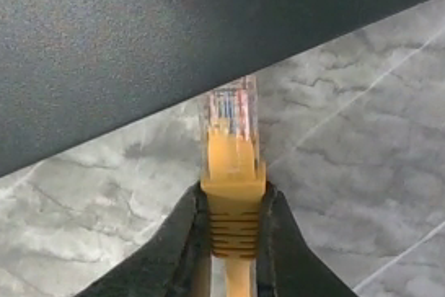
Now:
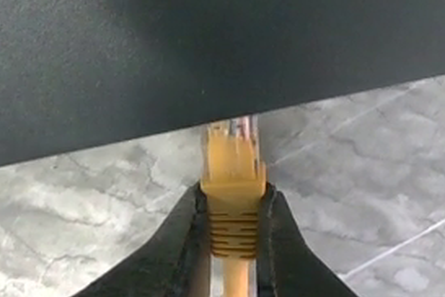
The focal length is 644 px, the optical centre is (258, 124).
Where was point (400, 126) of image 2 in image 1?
[368, 128]
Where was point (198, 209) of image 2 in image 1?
on the gripper
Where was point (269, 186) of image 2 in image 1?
on the gripper
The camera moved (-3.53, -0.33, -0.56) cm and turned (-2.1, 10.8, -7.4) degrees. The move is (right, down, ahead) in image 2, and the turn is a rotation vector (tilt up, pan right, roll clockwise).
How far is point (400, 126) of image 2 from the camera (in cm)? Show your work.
Match in image 1: (368, 128)
Lens distortion: small
With the camera's turn undone = (368, 128) rotated by (2.1, -10.8, 7.4) degrees = (246, 111)
Disparity in x = 246 − 400 = -154 px
Pixels from centre = 246 − 258 = -12 px
Depth = (focal length × move right − pixels from centre × move ahead) / disparity = (644 × (-3.53) − (-12) × (-0.56)) / (-154) = (-2273.32 − 6.72) / (-154) = -2280.04 / (-154) = 14.8 cm
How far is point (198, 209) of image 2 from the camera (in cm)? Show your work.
Match in image 1: it moves with the camera, so can't triangulate
Estimated depth ≈ 12.7 cm
